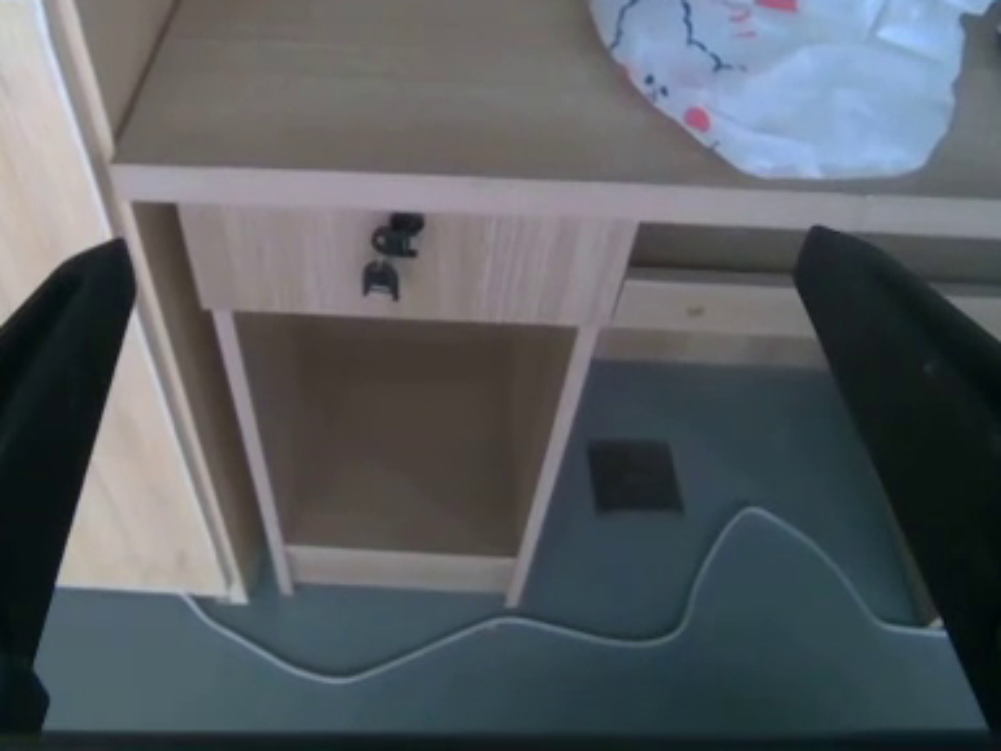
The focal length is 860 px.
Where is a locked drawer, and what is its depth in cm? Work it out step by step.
Pixel: (386, 266)
Edges: (192, 259), (623, 273)
Size in the image = √((623 − 192)² + (273 − 259)²) = 431 px
Real size ≈ 27.3 cm
Depth = focal length × real size / size in the image = 860 × 27.3 / 431 = 54.5 cm
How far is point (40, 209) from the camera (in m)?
0.501
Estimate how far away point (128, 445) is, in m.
0.690
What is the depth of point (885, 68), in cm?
46.3
